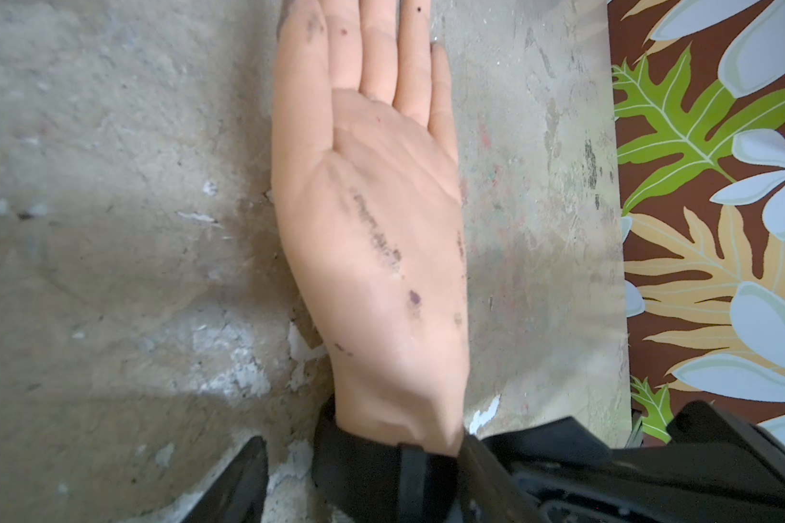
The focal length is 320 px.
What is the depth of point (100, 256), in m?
0.083
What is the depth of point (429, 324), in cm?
9.8
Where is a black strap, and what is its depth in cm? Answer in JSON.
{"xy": [389, 486], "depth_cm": 9.1}
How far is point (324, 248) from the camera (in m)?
0.085
